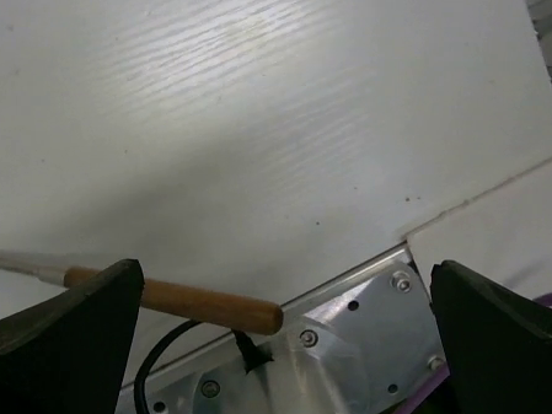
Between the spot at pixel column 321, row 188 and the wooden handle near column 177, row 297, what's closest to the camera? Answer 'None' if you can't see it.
wooden handle near column 177, row 297

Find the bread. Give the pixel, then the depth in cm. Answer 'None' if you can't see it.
None

